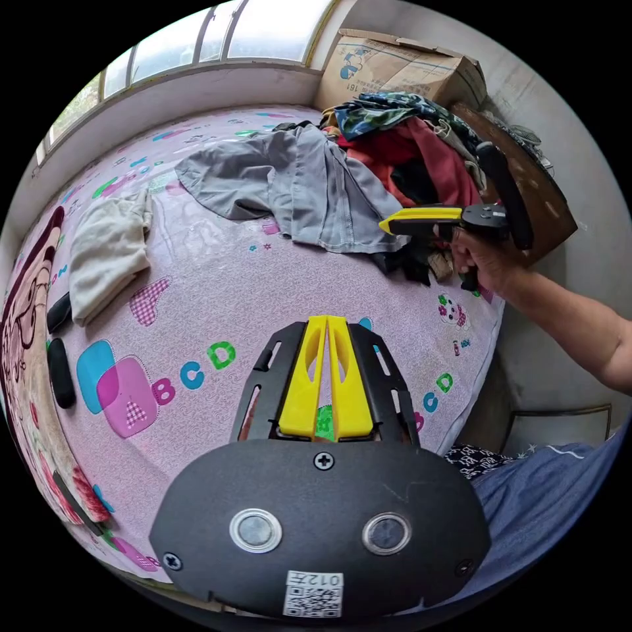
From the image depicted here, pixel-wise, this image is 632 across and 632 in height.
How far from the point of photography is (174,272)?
289mm

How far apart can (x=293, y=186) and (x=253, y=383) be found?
1.762 ft

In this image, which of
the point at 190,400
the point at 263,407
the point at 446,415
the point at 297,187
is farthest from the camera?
the point at 297,187

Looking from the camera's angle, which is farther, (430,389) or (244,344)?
(430,389)

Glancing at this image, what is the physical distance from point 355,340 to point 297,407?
49mm

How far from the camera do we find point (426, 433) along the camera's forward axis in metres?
0.299

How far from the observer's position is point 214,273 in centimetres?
31.3

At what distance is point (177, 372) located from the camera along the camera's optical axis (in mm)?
239

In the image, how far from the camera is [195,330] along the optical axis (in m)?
0.269

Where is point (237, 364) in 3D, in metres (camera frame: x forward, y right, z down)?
(0.268, -0.126, 0.067)

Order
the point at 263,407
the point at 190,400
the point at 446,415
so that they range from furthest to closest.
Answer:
1. the point at 446,415
2. the point at 190,400
3. the point at 263,407

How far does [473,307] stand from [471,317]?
2.20 inches

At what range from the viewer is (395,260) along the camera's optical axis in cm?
41.7

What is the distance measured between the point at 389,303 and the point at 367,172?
1.136ft

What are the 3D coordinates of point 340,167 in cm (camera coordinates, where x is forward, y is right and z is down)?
(38.7, 5.5, -40.5)

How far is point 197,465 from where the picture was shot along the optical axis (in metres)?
0.042

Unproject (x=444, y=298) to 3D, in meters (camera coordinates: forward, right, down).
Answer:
(0.459, 0.359, -0.066)

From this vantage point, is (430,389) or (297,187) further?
(297,187)

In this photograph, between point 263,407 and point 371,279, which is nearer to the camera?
point 263,407

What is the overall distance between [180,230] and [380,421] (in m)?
0.497

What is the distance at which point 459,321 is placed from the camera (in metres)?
0.444

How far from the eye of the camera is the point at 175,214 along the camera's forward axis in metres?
0.334

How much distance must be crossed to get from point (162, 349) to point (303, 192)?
0.485 metres
